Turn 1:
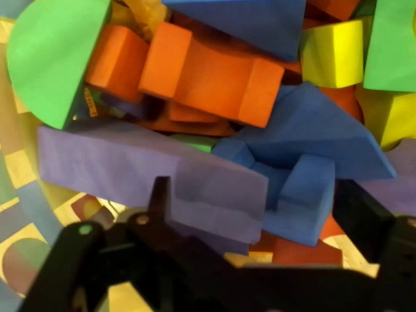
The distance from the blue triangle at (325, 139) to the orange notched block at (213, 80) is 7.0 centimetres.
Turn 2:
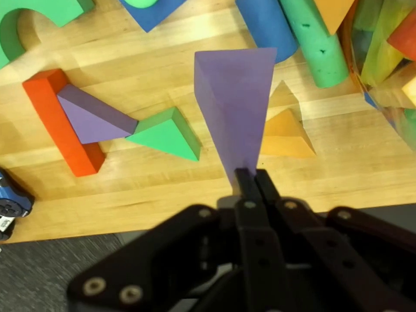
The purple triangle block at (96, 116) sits 39.5 centimetres from the camera.
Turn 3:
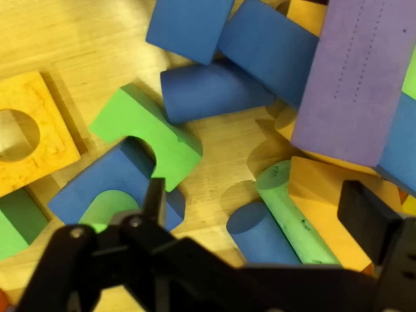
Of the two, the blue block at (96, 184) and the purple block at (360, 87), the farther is the blue block.
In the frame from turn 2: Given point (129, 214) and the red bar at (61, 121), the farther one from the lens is point (129, 214).
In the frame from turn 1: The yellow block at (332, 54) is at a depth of 18.9 centimetres.
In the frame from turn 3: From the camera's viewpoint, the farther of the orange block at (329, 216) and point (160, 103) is point (160, 103).
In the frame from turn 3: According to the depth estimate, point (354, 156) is 14.0 centimetres from the camera.
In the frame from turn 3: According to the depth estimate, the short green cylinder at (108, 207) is 21.1 centimetres from the camera.
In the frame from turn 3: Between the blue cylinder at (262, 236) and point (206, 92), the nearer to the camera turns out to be point (206, 92).
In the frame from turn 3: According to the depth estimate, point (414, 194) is 17.1 centimetres from the camera.
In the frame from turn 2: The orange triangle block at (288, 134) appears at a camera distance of 37.0 centimetres.
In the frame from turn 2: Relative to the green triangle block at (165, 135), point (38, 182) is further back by 11.0 centimetres.
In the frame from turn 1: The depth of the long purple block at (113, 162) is 17.8 centimetres.
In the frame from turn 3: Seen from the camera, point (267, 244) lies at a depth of 25.0 centimetres.
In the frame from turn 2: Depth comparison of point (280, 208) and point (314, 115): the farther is point (314, 115).
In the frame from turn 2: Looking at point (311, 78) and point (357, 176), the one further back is point (357, 176).
